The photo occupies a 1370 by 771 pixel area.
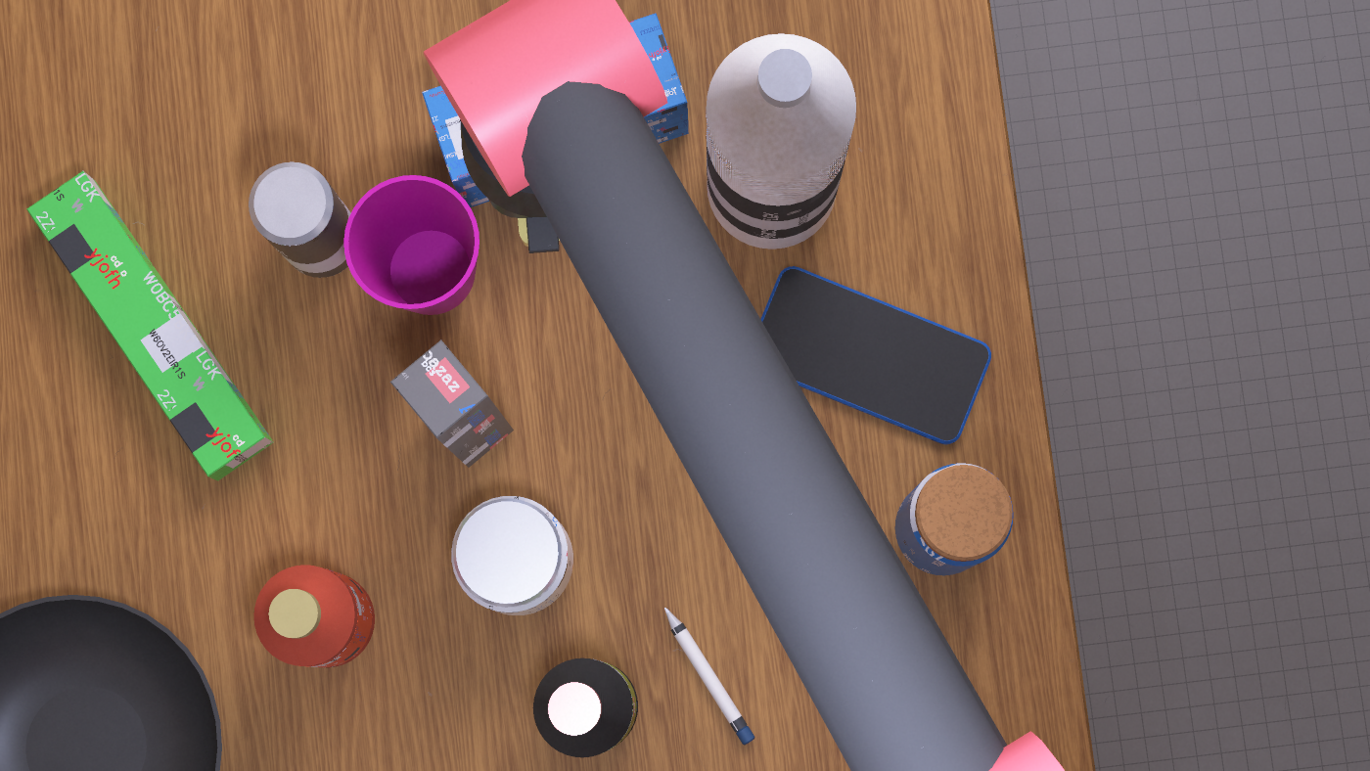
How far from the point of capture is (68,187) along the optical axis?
1.700m

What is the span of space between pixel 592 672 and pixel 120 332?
0.408 metres

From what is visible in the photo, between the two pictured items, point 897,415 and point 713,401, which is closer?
point 713,401

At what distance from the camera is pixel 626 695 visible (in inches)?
61.05

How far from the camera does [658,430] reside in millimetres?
1713

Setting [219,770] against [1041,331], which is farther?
[1041,331]

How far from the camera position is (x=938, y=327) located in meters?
1.711

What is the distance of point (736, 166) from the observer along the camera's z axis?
1.500 meters

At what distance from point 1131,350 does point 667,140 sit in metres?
0.796

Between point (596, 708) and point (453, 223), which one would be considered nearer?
point (596, 708)

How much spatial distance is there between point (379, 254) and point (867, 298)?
0.326 meters

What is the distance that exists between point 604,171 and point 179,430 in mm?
739

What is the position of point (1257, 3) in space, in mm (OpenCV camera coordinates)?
(543, -362, 2431)

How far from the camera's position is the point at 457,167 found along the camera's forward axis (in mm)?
1640

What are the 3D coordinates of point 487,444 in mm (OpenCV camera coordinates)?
(-130, 39, 1683)

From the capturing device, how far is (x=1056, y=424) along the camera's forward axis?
238.5 centimetres

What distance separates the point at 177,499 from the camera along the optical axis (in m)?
1.711
